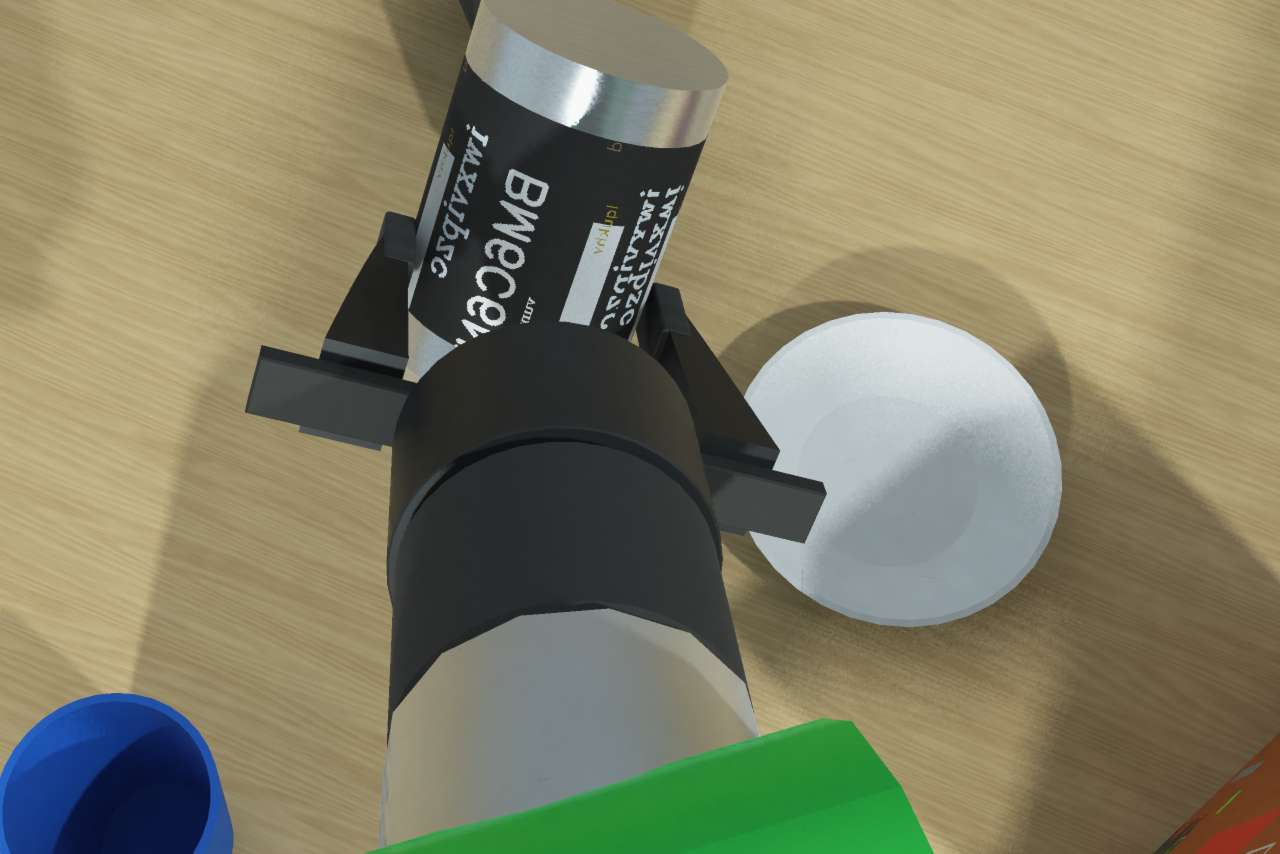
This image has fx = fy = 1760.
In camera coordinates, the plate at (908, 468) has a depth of 0.762m.
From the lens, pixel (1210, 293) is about 0.805m away.
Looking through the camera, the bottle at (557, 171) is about 0.418m away.
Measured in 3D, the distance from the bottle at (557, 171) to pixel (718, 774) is 0.215m.
